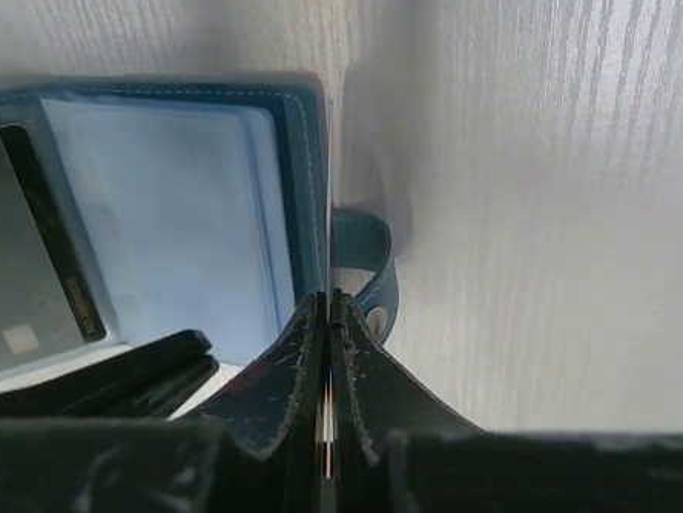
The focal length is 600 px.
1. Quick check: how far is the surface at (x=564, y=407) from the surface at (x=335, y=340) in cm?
13.7
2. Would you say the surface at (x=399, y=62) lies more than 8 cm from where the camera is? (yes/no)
Yes
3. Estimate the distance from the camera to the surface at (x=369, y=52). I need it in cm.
15.1
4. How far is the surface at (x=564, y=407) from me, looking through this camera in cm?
21.5
